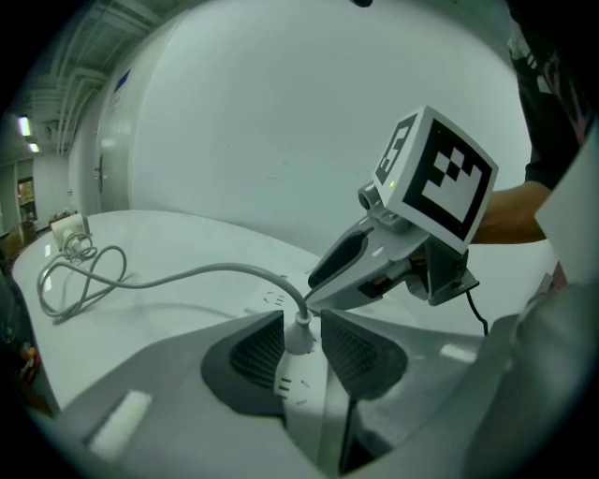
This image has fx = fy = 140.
The spot at pixel <406, 245> appears at a camera distance of 7.6cm.
As the crow flies, the spot at pixel <403, 279> to the spot at pixel <254, 167> is 43.2cm.
Out of the spot at pixel <403, 279> and the spot at pixel <317, 293>, closest to the camera is the spot at pixel <403, 279>.
The spot at pixel <254, 167> appears at a camera distance of 37.7cm.
Relative to the camera, the spot at pixel <295, 221> sits at a depth of 41.6cm.
